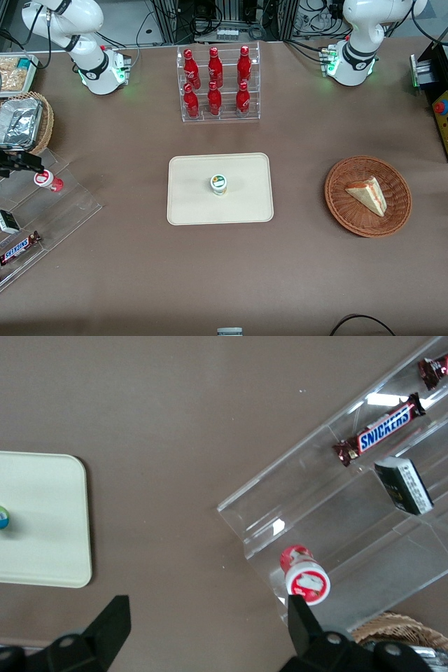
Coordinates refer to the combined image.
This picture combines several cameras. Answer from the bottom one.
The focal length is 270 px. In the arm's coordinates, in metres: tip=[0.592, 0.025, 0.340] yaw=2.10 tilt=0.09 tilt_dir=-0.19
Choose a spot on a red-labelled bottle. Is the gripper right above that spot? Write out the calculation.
Red-labelled bottle: pixel (303, 575)
Going straight down, the gripper lands at: (233, 496)
Gap right in the picture ~ 0.093 m
Gap up in the picture ~ -0.072 m
Picture right, in the arm's axes = (cos(yaw), sin(yaw)) = (cos(2.10), sin(2.10)) = (-0.505, 0.863)
Picture up, in the arm's axes = (-sin(yaw), cos(yaw)) = (-0.863, -0.505)
Move = gap right * picture right + gap up * picture up = 0.093 * (-0.505, 0.863) + (-0.072) * (-0.863, -0.505) = (0.015, 0.117) m
Goal = tip + move = (0.592, 0.025) + (0.015, 0.117) = (0.607, 0.142) m
Length of the move = sqrt(0.015**2 + 0.117**2) = 0.118 m
Lined up (within 0.02 m)? 0.118 >= 0.02, so no
